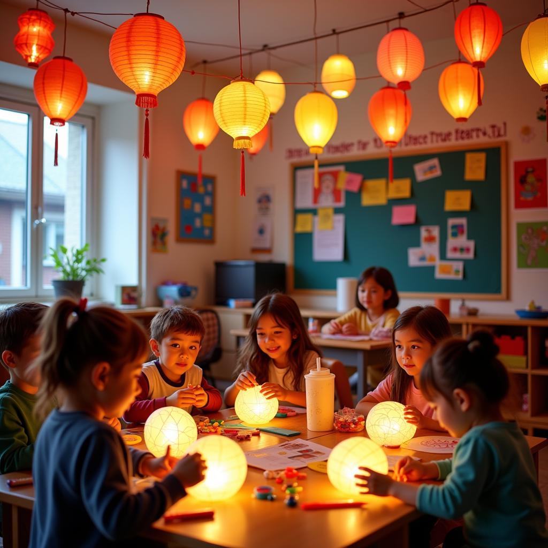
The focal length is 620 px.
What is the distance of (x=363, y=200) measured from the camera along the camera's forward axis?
5.17 meters

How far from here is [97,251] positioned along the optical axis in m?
5.18

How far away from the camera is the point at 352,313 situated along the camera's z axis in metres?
4.29

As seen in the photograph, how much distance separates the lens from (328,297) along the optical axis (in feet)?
17.7

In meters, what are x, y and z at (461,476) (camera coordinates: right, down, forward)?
(0.38, 0.41, 1.26)

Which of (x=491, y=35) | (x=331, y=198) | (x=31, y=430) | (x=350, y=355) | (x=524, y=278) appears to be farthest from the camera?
(x=331, y=198)

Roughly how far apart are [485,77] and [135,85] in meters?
3.09

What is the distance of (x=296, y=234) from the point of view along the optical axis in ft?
18.3

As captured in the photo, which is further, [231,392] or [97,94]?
[97,94]

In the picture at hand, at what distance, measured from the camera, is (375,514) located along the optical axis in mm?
1267

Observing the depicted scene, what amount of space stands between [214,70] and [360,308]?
8.78 ft

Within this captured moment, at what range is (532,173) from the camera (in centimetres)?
440

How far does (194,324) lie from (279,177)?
3.75m

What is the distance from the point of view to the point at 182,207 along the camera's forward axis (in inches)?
212

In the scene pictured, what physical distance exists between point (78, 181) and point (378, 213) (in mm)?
2471

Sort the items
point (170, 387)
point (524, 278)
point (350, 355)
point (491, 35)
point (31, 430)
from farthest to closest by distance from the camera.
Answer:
point (524, 278), point (350, 355), point (491, 35), point (170, 387), point (31, 430)

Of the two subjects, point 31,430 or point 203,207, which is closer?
point 31,430

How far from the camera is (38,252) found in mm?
4676

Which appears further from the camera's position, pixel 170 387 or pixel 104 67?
pixel 104 67

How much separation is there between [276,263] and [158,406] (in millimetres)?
3487

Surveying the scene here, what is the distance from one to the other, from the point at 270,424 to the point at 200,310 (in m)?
3.05

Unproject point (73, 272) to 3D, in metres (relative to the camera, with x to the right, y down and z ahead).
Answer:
(-1.48, -0.01, 4.56)

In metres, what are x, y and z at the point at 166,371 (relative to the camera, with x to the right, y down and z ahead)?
(-0.38, 0.34, 2.20)
